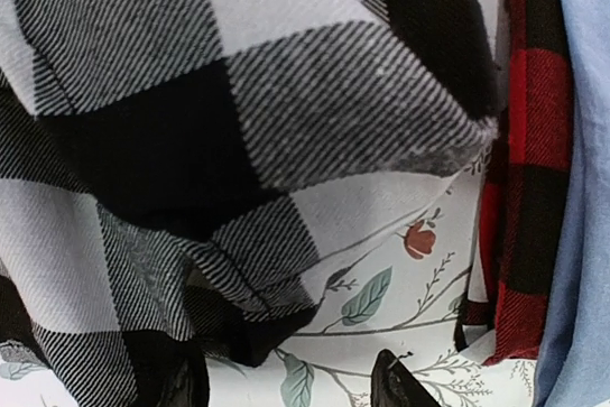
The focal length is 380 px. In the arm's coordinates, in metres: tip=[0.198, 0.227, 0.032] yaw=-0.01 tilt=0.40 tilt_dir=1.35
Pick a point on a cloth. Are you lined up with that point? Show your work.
Cloth: pixel (584, 368)
Where the gripper would land: (279, 357)
Gap right in the image ≈ 0.084 m
Gap up in the image ≈ -0.003 m
Image right, in the arm's axes = (cos(yaw), sin(yaw)) = (cos(-0.01), sin(-0.01)) = (1.000, -0.010)
Image up, in the arm's axes = (-sin(yaw), cos(yaw)) = (0.010, 1.000)
Move = gap right · image right + gap up · image up = 0.084 · (1.000, -0.010) + (-0.003) · (0.010, 1.000) = (0.084, -0.004) m
Goal = tip + move = (0.198, 0.227) + (0.084, -0.004) = (0.282, 0.223) m
Distance to move = √(0.084² + (-0.004)²) = 0.084 m
Lined up (within 0.02 m)? 0.084 ≥ 0.02, so no
